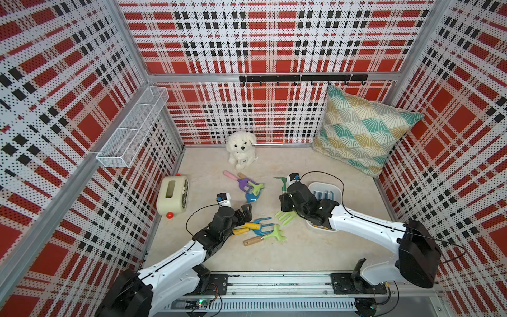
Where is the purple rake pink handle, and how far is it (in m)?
(244, 185), 1.038 m
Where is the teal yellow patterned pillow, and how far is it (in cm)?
(357, 133), 93.7 cm
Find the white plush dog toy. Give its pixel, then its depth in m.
(240, 145), 0.988 m
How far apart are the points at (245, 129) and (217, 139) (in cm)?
20.2
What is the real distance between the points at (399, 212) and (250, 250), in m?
0.759
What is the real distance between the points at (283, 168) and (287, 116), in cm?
30.9
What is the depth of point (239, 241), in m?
0.853
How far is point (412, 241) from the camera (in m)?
0.484
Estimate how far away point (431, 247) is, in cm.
44.3
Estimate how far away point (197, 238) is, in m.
0.609
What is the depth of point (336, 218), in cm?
54.7
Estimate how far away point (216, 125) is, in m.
1.183
